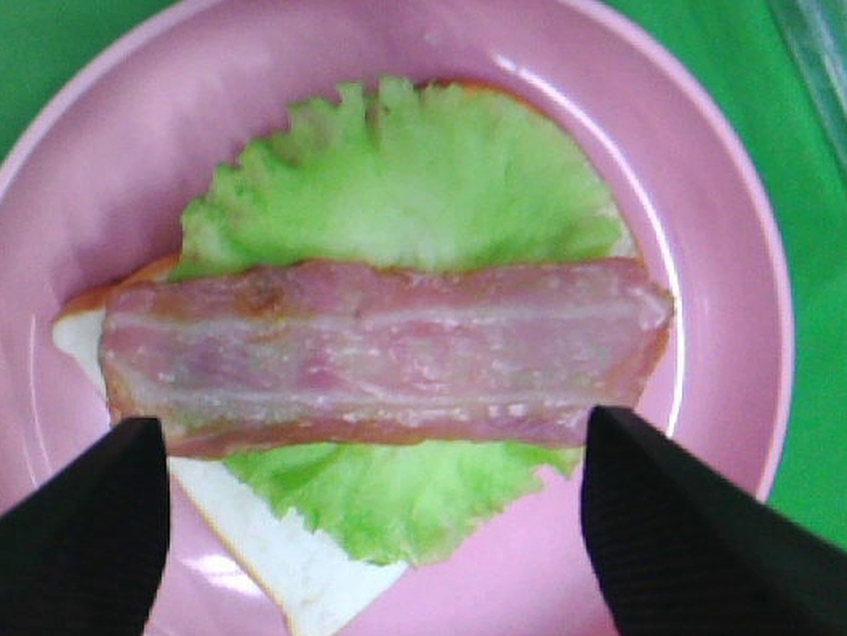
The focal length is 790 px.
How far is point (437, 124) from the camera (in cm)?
18.7
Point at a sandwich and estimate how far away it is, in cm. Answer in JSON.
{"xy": [391, 319], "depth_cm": 18.7}
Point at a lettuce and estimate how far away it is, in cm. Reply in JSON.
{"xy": [441, 175], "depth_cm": 18.8}
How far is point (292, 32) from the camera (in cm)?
19.0
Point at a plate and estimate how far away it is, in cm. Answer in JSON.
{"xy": [88, 194], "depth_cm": 19.1}
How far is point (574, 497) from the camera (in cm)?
23.3
